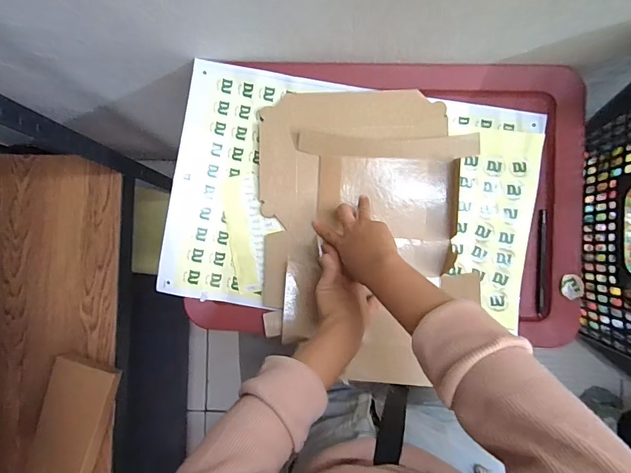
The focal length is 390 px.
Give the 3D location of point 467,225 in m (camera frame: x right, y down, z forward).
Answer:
(0.204, -0.015, 0.538)

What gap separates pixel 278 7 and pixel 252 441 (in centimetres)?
42.7

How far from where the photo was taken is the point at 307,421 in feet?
1.17

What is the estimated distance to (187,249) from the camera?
1.747 feet

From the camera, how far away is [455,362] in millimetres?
305

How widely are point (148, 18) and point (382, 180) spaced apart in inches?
13.61

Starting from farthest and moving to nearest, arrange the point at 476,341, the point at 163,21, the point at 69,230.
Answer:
1. the point at 69,230
2. the point at 163,21
3. the point at 476,341

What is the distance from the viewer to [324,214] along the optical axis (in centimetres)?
54.2

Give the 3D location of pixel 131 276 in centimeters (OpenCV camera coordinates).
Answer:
(-37.4, 8.1, 78.0)

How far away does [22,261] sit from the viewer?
0.73 meters

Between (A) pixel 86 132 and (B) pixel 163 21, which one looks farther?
(A) pixel 86 132

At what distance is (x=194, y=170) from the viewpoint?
0.54 meters

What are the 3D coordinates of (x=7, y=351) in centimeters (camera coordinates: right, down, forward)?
(-60.3, 22.5, 74.0)

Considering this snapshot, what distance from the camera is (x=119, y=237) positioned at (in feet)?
2.43

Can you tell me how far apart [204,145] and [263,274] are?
0.649 feet

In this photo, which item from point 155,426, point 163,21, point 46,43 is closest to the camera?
point 163,21

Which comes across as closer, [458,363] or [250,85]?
[458,363]

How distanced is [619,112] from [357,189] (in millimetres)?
339

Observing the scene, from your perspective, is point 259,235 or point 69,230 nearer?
point 259,235

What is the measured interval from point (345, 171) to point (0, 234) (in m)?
0.68

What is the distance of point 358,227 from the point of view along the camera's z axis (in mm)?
461

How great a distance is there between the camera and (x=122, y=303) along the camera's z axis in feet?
2.46

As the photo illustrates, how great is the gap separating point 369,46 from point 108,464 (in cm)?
84.0
